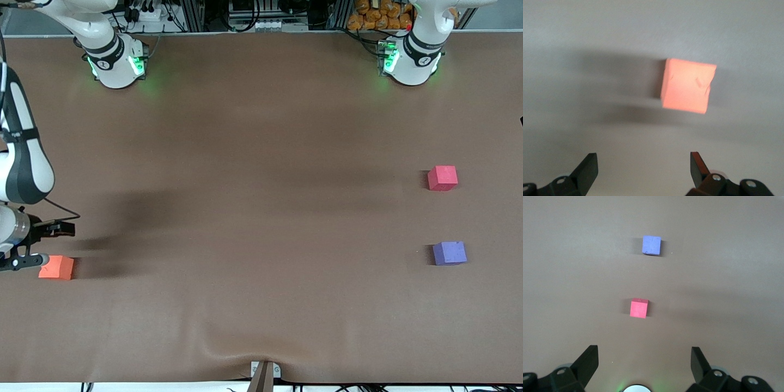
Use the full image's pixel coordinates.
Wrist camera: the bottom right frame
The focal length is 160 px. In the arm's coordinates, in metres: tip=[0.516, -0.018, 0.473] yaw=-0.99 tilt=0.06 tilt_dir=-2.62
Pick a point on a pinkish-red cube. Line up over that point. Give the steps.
Pinkish-red cube: at (638, 308)
Where the gripper would land: (652, 293)
Error right in the picture ≈ -0.052 m
Error up in the picture ≈ -0.050 m
Picture right, in the arm's axes = (cos(yaw), sin(yaw)) = (cos(-0.99), sin(-0.99)) = (0.549, -0.836)
Picture up, in the arm's axes = (-sin(yaw), cos(yaw)) = (0.836, 0.549)
Move = error right * picture right + error up * picture up = -0.052 * (0.549, -0.836) + (-0.050) * (0.836, 0.549) = (-0.070, 0.016) m
Target = tip + move = (0.516, -0.018) + (-0.070, 0.016) = (0.446, -0.002) m
Length of the move = sqrt((-0.070)^2 + 0.016^2) = 0.072 m
Lined up before the move (within 0.02 m)? 0.072 >= 0.02, so no
